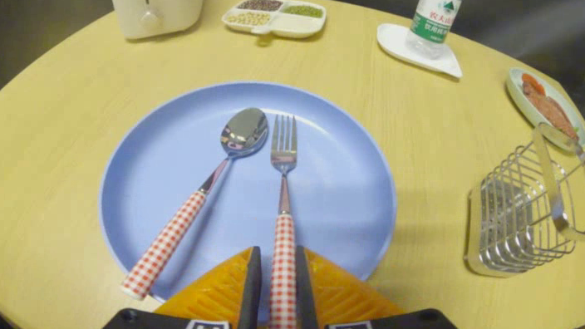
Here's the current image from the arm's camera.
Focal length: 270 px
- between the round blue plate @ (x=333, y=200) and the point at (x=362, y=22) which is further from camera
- The point at (x=362, y=22).
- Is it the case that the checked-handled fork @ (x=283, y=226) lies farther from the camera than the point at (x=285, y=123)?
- No.
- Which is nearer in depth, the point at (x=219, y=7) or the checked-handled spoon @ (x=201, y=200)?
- The checked-handled spoon @ (x=201, y=200).
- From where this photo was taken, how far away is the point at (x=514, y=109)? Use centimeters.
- 32.4 cm.
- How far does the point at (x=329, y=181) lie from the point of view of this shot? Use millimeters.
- 215 mm.
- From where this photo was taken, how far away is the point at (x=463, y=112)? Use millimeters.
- 301 mm.
